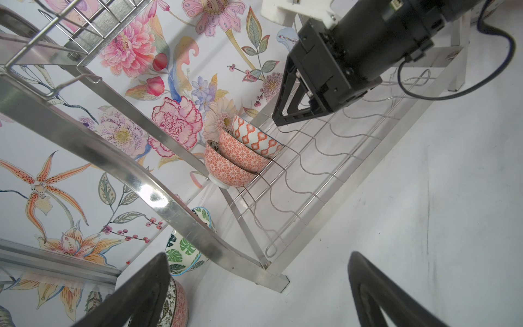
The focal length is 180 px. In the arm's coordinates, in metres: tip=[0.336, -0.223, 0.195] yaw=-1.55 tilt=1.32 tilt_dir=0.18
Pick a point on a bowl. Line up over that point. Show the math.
Bowl: pixel (248, 133)
Where the gripper would land: (350, 315)
Offset right in the picture ≈ -0.063 m
Offset up in the picture ≈ 0.226 m
Picture right, in the arm's axes = (cos(yaw), sin(yaw)) = (cos(-1.55), sin(-1.55)) = (0.021, -1.000)
Picture up, in the arm's axes = (-sin(yaw), cos(yaw)) = (1.000, 0.021)
Move = offset right × picture right + offset up × picture up = -0.063 × (0.021, -1.000) + 0.226 × (1.000, 0.021) = (0.225, 0.068) m
Target = tip + move = (0.336, -0.223) + (0.225, 0.068) = (0.561, -0.155) m
Length of the move = √(0.225² + 0.068²) = 0.235 m
Lined up to begin with (within 0.02 m)? 0.235 ≥ 0.02, so no
